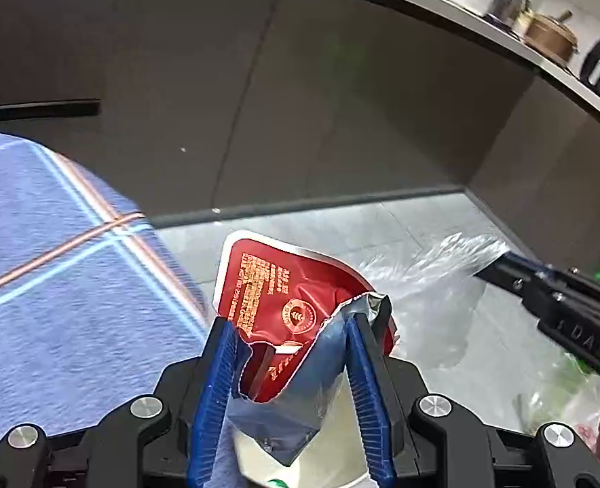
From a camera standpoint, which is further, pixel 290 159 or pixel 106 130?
pixel 290 159

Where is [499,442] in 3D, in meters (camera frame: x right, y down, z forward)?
(0.040, 0.040, 0.070)

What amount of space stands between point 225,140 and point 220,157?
5.3 cm

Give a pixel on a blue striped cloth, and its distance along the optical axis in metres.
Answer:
[30,317], 0.223 metres

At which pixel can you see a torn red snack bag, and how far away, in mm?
(285, 309), 144 mm

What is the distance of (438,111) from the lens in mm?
1347

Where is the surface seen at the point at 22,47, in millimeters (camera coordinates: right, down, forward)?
(-493, -346, 559)

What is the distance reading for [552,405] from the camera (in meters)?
1.043

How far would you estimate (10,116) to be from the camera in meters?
0.635

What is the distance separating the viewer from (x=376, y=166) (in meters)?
1.403

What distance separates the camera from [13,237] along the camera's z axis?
0.844ft

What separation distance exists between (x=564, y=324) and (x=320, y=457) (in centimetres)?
40.4

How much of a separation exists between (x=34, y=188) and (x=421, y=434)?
34.4 cm

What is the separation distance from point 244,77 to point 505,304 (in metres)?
1.212

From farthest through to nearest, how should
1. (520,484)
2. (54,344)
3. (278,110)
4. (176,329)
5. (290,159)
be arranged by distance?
(290,159) > (278,110) > (176,329) > (54,344) > (520,484)

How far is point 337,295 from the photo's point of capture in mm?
152

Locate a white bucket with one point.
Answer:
(336,476)

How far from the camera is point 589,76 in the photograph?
1440 millimetres

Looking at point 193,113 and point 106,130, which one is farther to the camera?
point 193,113

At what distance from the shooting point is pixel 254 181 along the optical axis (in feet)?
3.779
